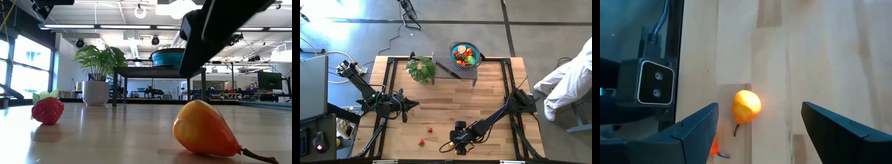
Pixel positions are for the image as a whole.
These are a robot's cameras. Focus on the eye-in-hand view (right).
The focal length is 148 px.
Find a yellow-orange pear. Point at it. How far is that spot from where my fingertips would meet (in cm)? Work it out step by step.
Where the fingertips would meet: at (763, 107), depth ≈ 10.9 cm
Yellow-orange pear: at (746, 106), depth ≈ 14.2 cm
Ahead = object depth - fingertip depth = 14.2 - 10.9 = 3.3 cm
Right of the fingertips ≈ -1.3 cm
Down from the fingertips ≈ 0.5 cm
Total distance = sqrt(ahead^2 + right^2 + down^2) = sqrt(3.3^2 + (-1.3)^2 + 0.5^2) = 3.6 cm
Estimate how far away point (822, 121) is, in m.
0.081
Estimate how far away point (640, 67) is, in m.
0.135
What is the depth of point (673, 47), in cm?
18.9
